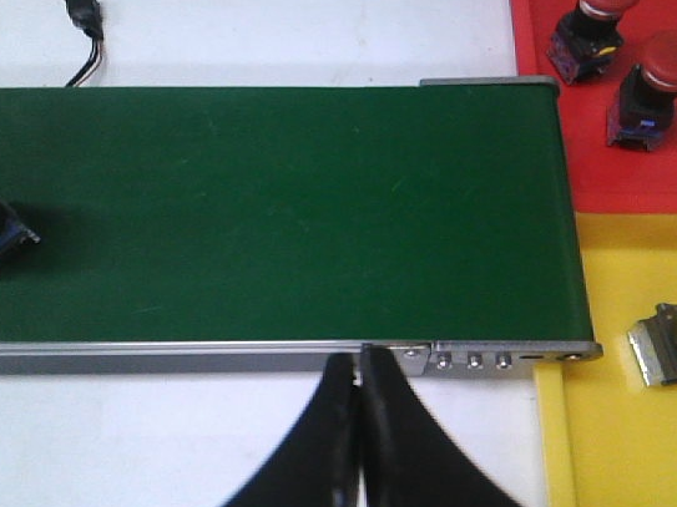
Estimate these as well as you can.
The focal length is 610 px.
to line up with the yellow tray at (655,464), should the gripper go left or right? right
Say the robot moves its gripper 5 inches forward in the direction it's pointing. Would the fingertips end up past where they'd be level with the yellow tray at (655,464)? (Y/N) N
